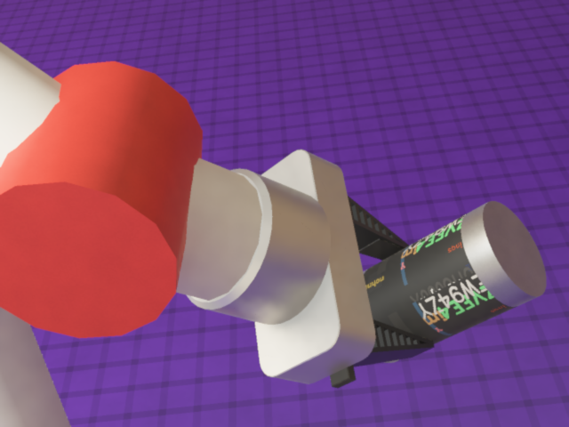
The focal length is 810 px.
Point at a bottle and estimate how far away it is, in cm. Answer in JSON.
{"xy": [458, 275], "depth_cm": 45.1}
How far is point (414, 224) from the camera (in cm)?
111.3
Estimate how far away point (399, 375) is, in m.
0.91
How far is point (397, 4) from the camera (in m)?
1.66
